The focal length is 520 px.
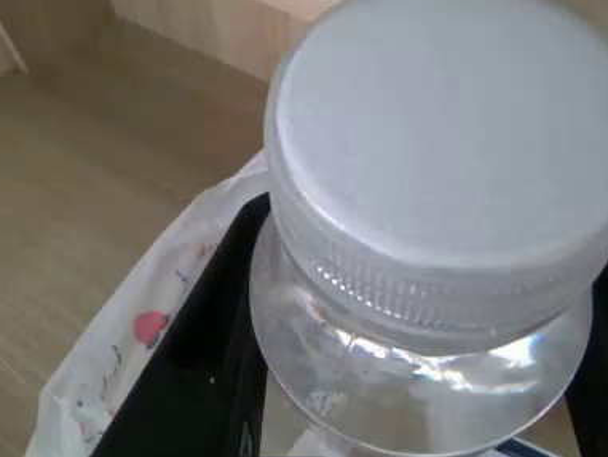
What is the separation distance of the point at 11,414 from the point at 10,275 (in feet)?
0.433

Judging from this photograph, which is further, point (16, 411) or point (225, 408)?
point (16, 411)

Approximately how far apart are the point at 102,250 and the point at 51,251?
48mm

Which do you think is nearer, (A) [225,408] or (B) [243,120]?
(A) [225,408]

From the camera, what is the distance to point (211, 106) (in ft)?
2.015

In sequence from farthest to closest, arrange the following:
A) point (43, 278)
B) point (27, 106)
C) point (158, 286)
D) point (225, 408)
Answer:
point (27, 106) > point (43, 278) > point (158, 286) > point (225, 408)

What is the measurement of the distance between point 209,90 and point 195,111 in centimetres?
3.7

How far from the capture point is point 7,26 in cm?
61.4

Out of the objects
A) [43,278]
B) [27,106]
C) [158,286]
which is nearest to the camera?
[158,286]

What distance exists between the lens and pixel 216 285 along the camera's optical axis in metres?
0.096

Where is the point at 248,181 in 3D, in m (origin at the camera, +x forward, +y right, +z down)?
(0.419, -0.043, -0.037)

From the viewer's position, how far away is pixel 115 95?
0.631m

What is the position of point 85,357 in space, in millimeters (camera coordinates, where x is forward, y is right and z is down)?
(361, -145, 86)

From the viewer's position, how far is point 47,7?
0.640m

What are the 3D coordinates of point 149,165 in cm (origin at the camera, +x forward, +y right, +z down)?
(57.2, -16.2, -6.7)

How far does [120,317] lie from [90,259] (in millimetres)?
157

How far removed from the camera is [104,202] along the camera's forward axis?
0.549m

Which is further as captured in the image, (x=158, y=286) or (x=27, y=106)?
(x=27, y=106)

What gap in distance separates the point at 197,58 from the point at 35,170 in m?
0.227

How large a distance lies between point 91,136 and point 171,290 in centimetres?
27.0

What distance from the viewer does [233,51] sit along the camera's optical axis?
623 mm

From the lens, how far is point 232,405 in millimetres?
77

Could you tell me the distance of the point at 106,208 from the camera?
21.40 inches
